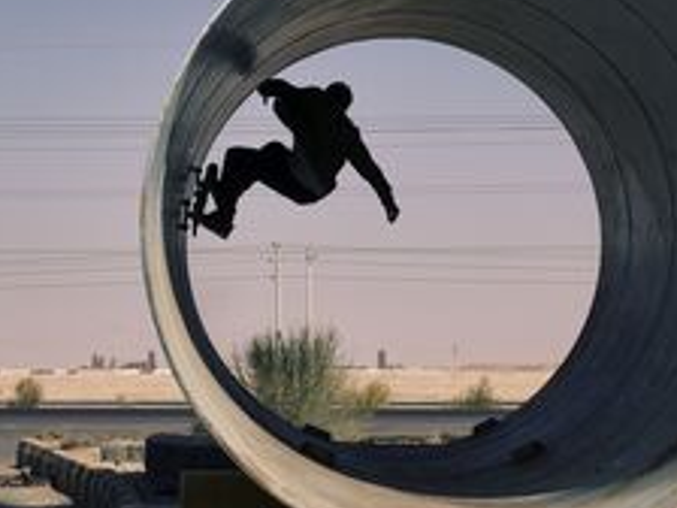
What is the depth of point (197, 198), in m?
9.281
